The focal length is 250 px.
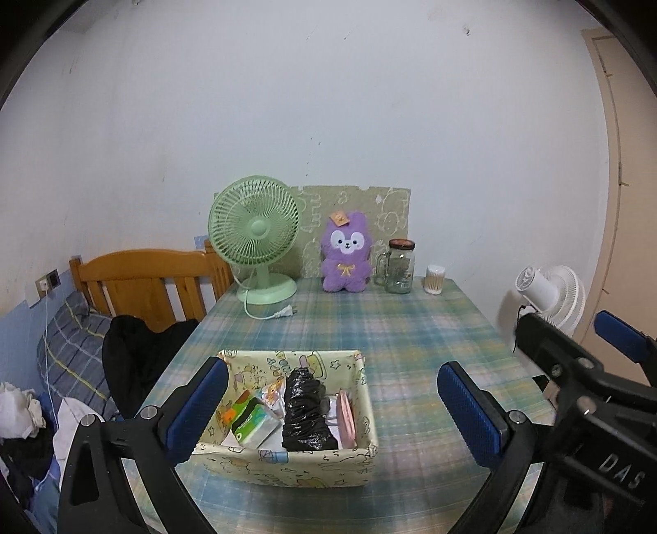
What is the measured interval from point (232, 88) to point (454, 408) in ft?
2.819

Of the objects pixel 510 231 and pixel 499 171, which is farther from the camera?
pixel 510 231

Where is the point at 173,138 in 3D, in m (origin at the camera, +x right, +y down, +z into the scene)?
(-0.508, -0.481, 0.593)

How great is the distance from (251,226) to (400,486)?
531 mm

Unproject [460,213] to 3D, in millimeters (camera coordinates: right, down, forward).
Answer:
(407, -233, 701)

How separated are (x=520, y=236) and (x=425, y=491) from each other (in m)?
0.878

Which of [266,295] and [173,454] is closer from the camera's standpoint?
[173,454]

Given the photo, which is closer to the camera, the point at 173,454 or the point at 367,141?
the point at 173,454

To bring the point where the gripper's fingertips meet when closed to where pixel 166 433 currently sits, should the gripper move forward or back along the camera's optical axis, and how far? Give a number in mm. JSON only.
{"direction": "back", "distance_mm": 75}

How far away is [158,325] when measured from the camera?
2.841 ft

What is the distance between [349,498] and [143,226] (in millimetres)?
981

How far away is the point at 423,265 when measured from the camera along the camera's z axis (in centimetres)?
77.7

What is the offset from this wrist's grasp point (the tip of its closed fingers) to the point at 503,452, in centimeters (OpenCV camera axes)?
(5.2, 1.5, -8.0)

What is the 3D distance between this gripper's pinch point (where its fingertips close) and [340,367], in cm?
20.7

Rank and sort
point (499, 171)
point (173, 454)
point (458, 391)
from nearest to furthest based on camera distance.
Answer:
1. point (173, 454)
2. point (458, 391)
3. point (499, 171)

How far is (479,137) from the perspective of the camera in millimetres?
589

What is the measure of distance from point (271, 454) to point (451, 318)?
1.695 ft

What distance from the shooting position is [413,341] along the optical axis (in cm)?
49.4

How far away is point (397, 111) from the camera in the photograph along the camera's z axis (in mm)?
578

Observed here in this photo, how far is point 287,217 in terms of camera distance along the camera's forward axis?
0.555m

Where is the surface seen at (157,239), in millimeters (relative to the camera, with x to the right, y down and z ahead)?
(-619, -172, 734)

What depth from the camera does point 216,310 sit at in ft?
1.997

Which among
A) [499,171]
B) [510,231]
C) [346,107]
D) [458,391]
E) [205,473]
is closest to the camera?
[458,391]

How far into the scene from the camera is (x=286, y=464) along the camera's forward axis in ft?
0.638

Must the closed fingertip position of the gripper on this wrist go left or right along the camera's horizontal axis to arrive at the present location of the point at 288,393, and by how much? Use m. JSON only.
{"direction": "left", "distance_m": 0.047}

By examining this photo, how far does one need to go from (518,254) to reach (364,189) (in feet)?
2.042

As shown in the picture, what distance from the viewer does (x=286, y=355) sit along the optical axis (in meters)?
0.320
